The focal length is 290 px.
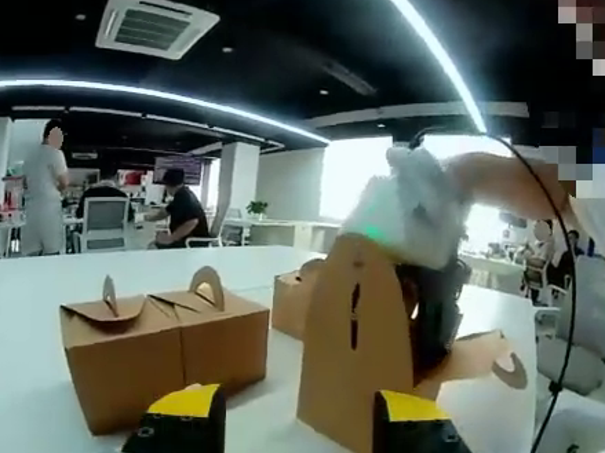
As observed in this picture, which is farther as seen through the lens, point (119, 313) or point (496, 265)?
point (496, 265)

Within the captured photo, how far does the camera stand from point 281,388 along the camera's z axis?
0.26m

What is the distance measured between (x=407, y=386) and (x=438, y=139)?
15.472 feet

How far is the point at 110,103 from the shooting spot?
355.6 centimetres

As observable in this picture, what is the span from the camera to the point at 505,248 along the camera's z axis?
7.094 ft

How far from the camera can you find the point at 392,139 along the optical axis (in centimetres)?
480.3

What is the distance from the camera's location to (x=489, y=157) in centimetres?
22.9

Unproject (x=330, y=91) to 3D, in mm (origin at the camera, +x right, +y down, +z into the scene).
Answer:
(392, -1884, 3734)

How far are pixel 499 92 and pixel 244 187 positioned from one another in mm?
4830

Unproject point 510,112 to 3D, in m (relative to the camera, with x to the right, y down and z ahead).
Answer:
(2.761, -1.607, 2.934)

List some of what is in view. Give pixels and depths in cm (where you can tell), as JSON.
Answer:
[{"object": "white table", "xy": [36, 449]}, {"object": "closed boxes", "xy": [164, 353], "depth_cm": 19.4}]

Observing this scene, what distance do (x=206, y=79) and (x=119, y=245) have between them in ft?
7.61

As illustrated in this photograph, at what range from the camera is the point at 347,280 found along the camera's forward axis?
17.6 centimetres

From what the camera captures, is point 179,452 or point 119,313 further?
point 119,313

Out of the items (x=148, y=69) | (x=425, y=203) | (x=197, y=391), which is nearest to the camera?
(x=197, y=391)

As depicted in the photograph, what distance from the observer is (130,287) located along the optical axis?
52.8 centimetres

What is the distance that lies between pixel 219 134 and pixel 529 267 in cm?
558.2

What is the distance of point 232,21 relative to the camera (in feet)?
6.92
